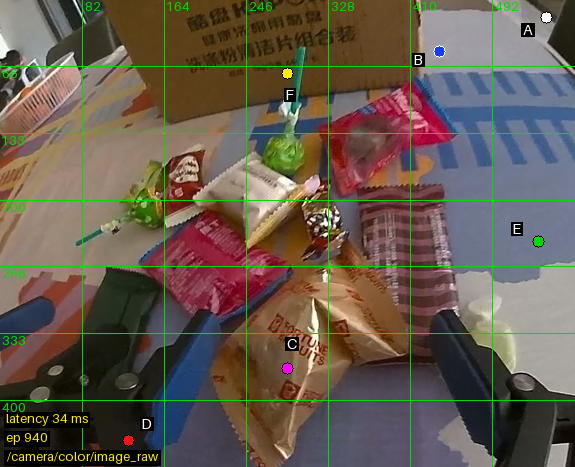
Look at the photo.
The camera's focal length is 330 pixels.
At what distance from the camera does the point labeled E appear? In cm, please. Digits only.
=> 13.2
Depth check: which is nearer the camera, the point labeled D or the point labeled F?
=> point labeled D
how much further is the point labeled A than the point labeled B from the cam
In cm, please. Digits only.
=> 147.9
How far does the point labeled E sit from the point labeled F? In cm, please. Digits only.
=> 20.8
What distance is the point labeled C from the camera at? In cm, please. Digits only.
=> 10.0
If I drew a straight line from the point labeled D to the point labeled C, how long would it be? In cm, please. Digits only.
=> 5.7
